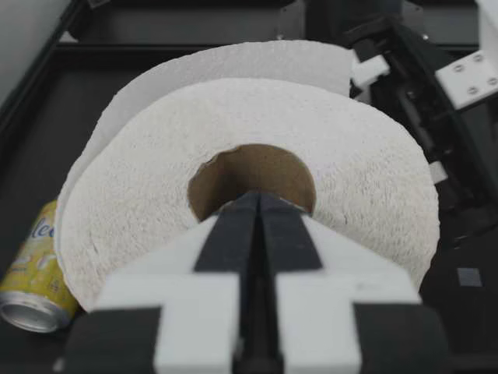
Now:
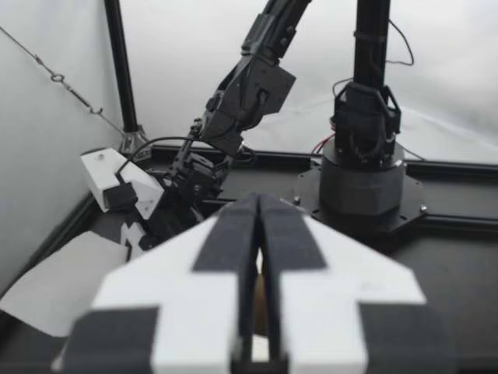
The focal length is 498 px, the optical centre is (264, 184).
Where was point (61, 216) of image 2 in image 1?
[16, 78]
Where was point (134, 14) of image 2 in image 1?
out of view
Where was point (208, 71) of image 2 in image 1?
out of view
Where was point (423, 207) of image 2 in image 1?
[425, 36]
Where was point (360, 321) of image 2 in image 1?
on the gripper
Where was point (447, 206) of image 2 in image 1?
[451, 33]
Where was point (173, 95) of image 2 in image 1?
out of view
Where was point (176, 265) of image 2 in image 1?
on the gripper
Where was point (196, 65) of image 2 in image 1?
out of view
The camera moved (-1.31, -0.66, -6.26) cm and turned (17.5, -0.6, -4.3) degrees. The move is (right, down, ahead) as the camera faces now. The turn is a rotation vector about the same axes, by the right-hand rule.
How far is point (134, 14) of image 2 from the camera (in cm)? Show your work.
Same point in image 1: out of view, so can't triangulate
Estimated depth: about 77.6 cm
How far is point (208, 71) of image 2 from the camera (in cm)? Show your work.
Same point in image 1: out of view, so can't triangulate
Estimated depth: about 81.3 cm
